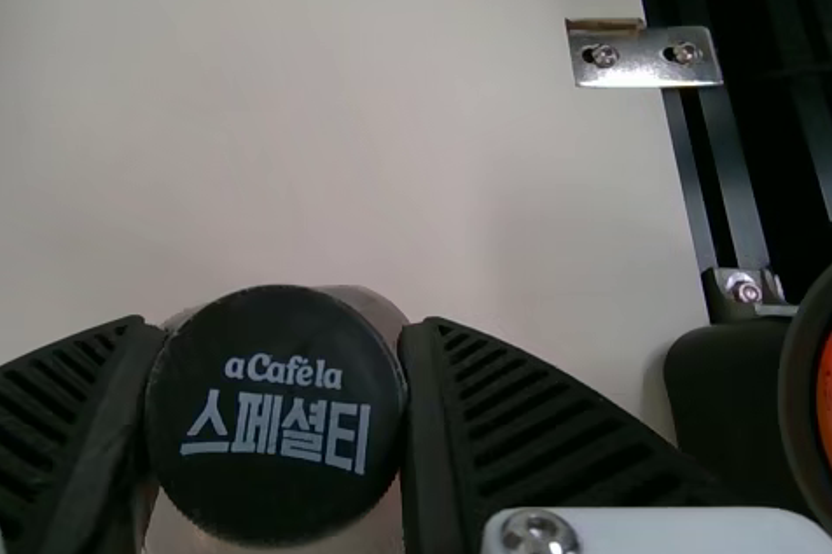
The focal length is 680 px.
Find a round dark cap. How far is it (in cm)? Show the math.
Pixel: (275, 394)
Endpoints: (275, 287), (275, 544)
Size in pixels = 544 - 287 = 257 px
Physical size ≈ 3.8 cm
Depth = focal length × physical size / size in pixels = 680 × 3.8 / 257 = 10.1 cm
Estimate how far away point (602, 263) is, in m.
0.286
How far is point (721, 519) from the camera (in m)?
0.068
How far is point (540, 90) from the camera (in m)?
0.313
